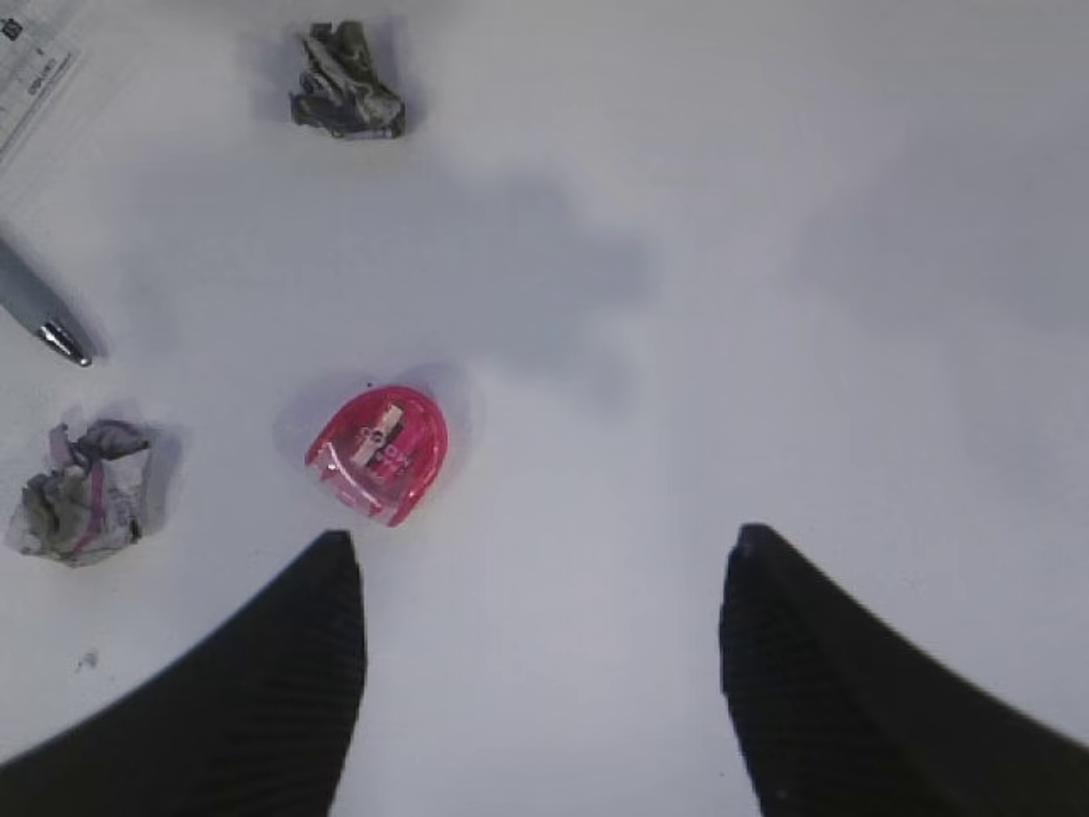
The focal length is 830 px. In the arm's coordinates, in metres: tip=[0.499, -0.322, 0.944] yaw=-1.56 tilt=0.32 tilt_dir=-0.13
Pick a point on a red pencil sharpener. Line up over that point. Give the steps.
Red pencil sharpener: at (378, 455)
Where the gripper would land: (509, 403)
Error right in the image ≈ -0.041 m
Error up in the image ≈ -0.014 m
Image right, in the arm's axes = (cos(yaw), sin(yaw)) = (cos(-1.56), sin(-1.56)) = (0.011, -1.000)
Image up, in the arm's axes = (-sin(yaw), cos(yaw)) = (1.000, 0.011)
Move = error right × image right + error up × image up = -0.041 × (0.011, -1.000) + (-0.014) × (1.000, 0.011) = (-0.014, 0.041) m
Target = tip + move = (0.499, -0.322) + (-0.014, 0.041) = (0.485, -0.281) m
Distance to move = √((-0.014)² + 0.041²) = 0.043 m
Lined up already (within 0.02 m)? 0.043 ≥ 0.02, so no
